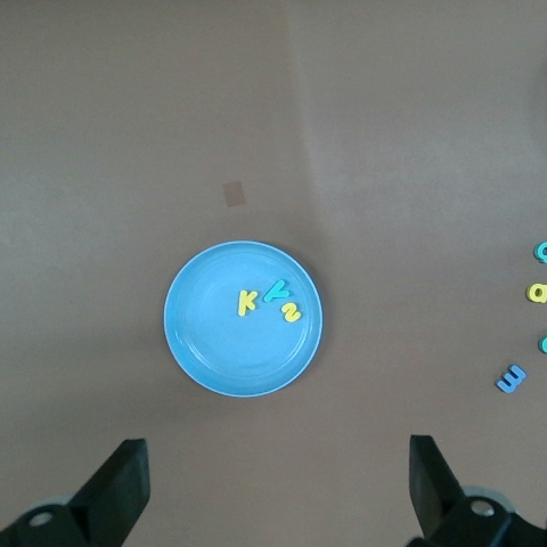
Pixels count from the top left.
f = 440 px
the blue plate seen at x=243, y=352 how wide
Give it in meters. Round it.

It's about 0.20 meters across.

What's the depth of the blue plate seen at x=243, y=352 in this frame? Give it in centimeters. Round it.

The camera is 57 centimeters from the blue plate seen at x=243, y=352.

